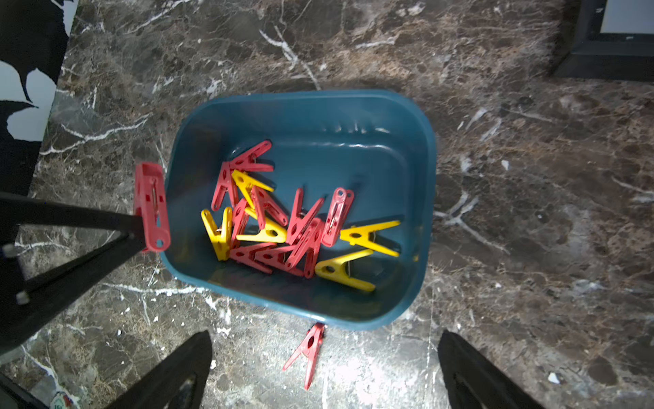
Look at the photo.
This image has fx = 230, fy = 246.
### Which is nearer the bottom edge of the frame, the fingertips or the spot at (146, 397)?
the spot at (146, 397)

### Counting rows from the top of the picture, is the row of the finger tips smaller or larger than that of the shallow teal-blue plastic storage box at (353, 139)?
larger

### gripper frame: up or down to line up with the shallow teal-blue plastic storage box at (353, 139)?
up

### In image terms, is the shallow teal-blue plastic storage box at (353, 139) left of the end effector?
no

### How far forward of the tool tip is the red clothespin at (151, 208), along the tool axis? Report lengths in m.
0.068 m

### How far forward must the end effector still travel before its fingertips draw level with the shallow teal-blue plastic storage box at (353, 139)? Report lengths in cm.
17.9 cm

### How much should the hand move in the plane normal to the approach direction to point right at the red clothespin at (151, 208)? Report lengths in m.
0.111 m left, 0.024 m up

